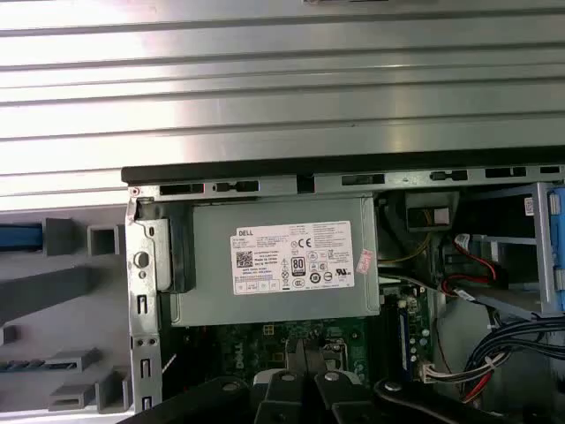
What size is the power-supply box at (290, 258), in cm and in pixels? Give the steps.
Real span: about 11.5 cm
Opposite edges: (193, 264), (374, 254)
Span in pixels = sqrt((374 - 193)^2 + (264 - 254)^2) = 181 px
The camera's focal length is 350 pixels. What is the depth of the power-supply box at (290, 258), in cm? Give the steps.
Distance = focal length * real span / span in pixels = 350 * 11.5 / 181 = 22.2 cm
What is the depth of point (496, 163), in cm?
21.8
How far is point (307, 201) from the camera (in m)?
0.22
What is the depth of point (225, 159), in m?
0.38
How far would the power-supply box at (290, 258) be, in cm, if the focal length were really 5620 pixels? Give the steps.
Distance = focal length * real span / span in pixels = 5620 * 11.5 / 181 = 357.1 cm
